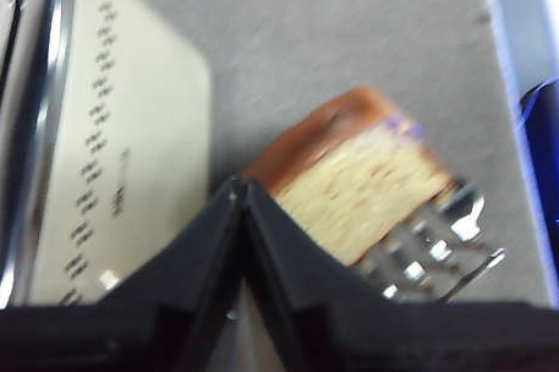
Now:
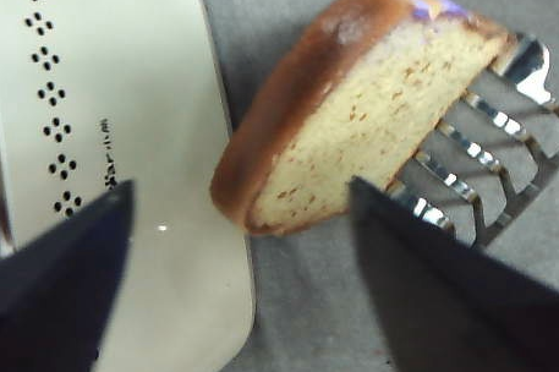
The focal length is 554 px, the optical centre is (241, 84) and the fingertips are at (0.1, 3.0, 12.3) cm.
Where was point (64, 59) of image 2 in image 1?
[111, 94]
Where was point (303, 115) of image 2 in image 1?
[298, 170]
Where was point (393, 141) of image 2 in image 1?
[348, 235]
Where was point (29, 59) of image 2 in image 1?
[91, 85]
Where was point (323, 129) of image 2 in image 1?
[306, 190]
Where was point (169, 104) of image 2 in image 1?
[172, 160]
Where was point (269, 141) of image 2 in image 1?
[269, 181]
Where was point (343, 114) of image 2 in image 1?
[322, 185]
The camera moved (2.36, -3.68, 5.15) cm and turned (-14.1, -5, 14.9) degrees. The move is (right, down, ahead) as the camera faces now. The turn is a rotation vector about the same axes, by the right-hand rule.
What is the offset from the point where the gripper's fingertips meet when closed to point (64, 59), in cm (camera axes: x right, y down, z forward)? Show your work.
Same point in image 1: (111, 94)
Lens distortion: small
Corrected for the turn = (111, 94) rotated by (14.1, 5, -14.9) degrees = (148, -15)
Parallax in x = 148 - 64 = 84 px
Pixels from centre = 148 - 241 = -93 px
Depth = (focal length × move right - pixels from centre × move ahead) / parallax = (554 × 2.36 - (-93) × 5.15) / 84 = (1307.44 - (-478.95)) / 84 = 1786.39 / 84 = 21.3 cm
Right of the camera = (x - centre x) × depth / focal length = (64 - 241) × 21.3 / 554 = -6.8 cm
Down from the camera = (y - centre y) × depth / focal length = (59 - 84) × 21.3 / 554 = -1.0 cm
From the fingertips = (right, down, depth) - fingertips = (-6.8, -1.0, 21.3) - (0.1, 3.0, 12.3) = (-6.9, -4.0, 9.0) cm
If I closed now, would that point be between the fingertips? no
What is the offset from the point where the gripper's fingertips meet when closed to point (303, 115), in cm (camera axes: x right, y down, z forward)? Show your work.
Same point in image 1: (298, 170)
Lens distortion: small
Corrected for the turn = (298, 170) rotated by (14.1, 5, -14.9) degrees = (349, 10)
Parallax in y = 10 - 115 = -105 px
Pixels from centre = 10 - 84 = -74 px
Depth = (focal length × move down - pixels from centre × move ahead) / parallax = (554 × (-3.68) - (-74) × 5.15) / (-105) = (-2038.72 - (-381.1)) / (-105) = -1657.62 / (-105) = 15.8 cm
Right of the camera = (x - centre x) × depth / focal length = (303 - 241) × 15.8 / 554 = 1.8 cm
Down from the camera = (y - centre y) × depth / focal length = (115 - 84) × 15.8 / 554 = 0.9 cm
From the fingertips = (right, down, depth) - fingertips = (1.8, 0.9, 15.8) - (0.1, 3.0, 12.3) = (1.7, -2.1, 3.5) cm
If I closed now, would that point be between the fingertips? no
